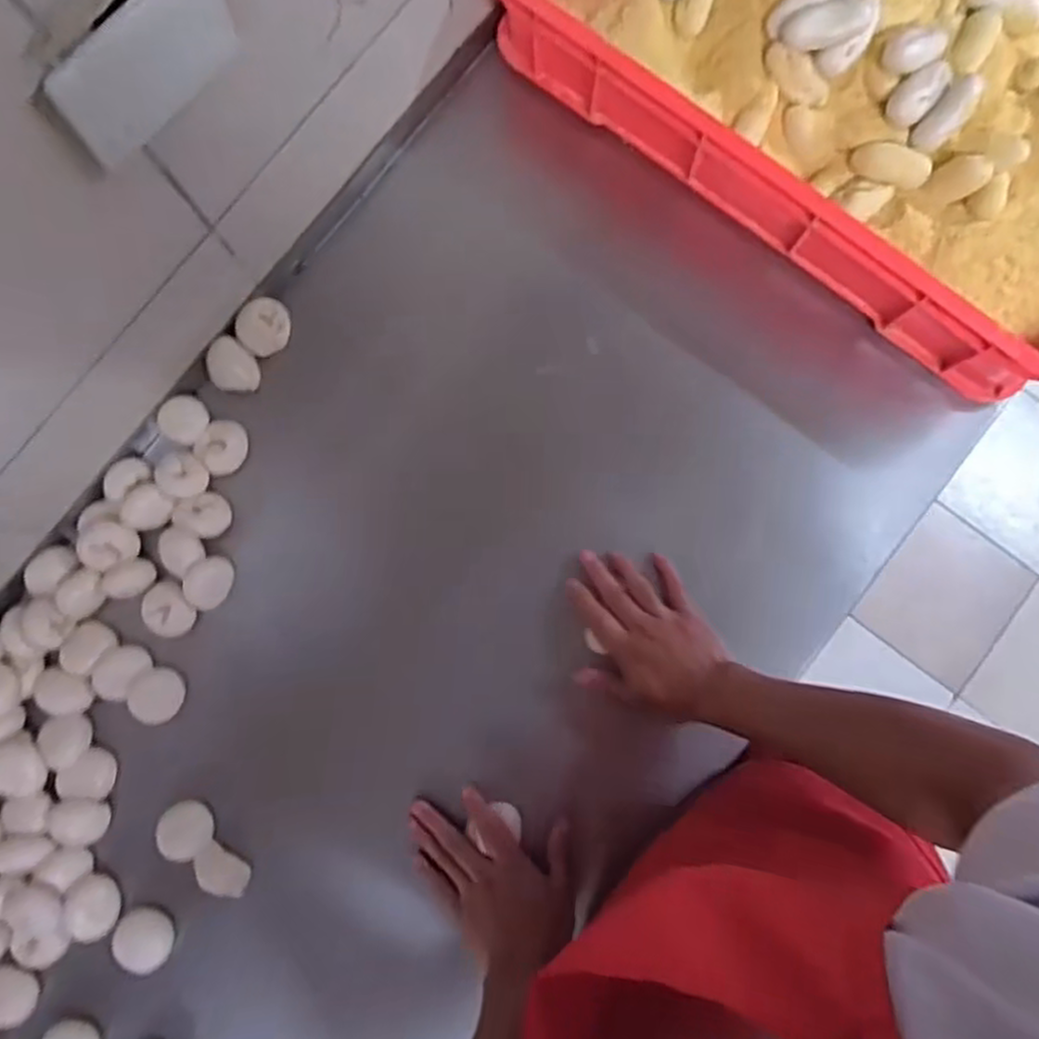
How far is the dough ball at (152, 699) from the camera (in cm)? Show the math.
Opposite edges: (126, 695), (185, 695)
Real span ≈ 5.4 cm
Span in the image = 185 - 126 = 59 px
Focal length ≈ 740 px
Depth = focal length × real span / span in the image = 740 × 5.4 / 59 = 67.7 cm
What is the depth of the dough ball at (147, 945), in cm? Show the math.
Opposite edges: (143, 906), (143, 976)
Real span ≈ 6.2 cm
Span in the image = 976 - 906 = 70 px
Depth = focal length × real span / span in the image = 740 × 6.2 / 70 = 65.5 cm
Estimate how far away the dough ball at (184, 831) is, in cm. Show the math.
Opposite edges: (186, 800), (185, 862)
Real span ≈ 5.6 cm
Span in the image = √((186 - 185)² + (862 - 800)²) = 62 px
Depth = focal length × real span / span in the image = 740 × 5.6 / 62 = 66.8 cm
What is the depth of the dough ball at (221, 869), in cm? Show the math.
Opposite edges: (194, 856), (245, 890)
Real span ≈ 5.5 cm
Span in the image = √((245 - 194)² + (890 - 856)²) = 61 px
Depth = focal length × real span / span in the image = 740 × 5.5 / 61 = 66.7 cm
